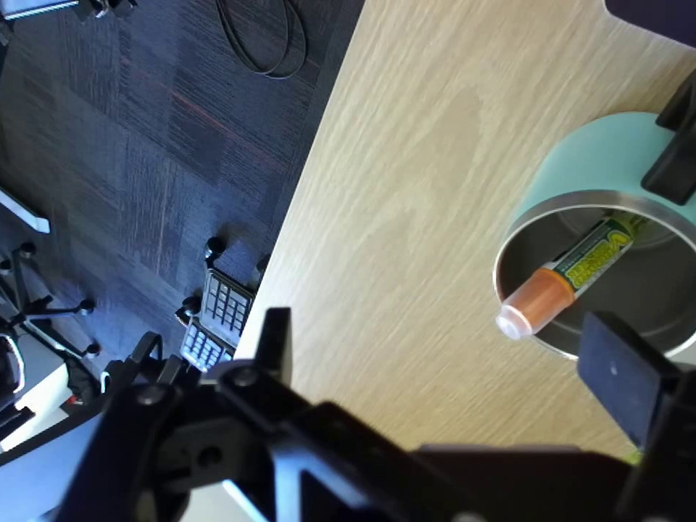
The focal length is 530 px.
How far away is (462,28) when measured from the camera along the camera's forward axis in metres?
0.309

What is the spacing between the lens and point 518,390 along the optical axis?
44.8cm

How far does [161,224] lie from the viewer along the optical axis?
6.089ft

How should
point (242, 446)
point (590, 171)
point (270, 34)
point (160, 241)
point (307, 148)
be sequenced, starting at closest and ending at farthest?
point (242, 446), point (590, 171), point (270, 34), point (307, 148), point (160, 241)

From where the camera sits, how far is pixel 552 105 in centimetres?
30.8

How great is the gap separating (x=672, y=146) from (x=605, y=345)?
0.102m

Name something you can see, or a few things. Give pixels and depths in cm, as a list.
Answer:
- wood-grain table [405,189]: 39.0 cm
- orange-capped marker [540,299]: 24.7 cm
- teal cup [591,163]: 24.6 cm

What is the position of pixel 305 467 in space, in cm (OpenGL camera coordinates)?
(-0.7, -3.5, -9.0)

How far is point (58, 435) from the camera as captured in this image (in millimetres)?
1280

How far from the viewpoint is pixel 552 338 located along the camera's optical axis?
0.270 meters

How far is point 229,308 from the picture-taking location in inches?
34.47

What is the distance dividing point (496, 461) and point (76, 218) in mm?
2300

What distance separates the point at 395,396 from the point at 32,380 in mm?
2851

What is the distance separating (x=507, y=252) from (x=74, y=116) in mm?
1837

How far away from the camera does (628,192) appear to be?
0.214 metres

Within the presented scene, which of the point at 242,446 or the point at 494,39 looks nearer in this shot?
the point at 242,446

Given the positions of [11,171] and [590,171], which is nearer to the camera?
[590,171]

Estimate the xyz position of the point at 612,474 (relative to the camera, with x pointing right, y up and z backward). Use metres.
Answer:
(0.045, -0.036, -0.090)
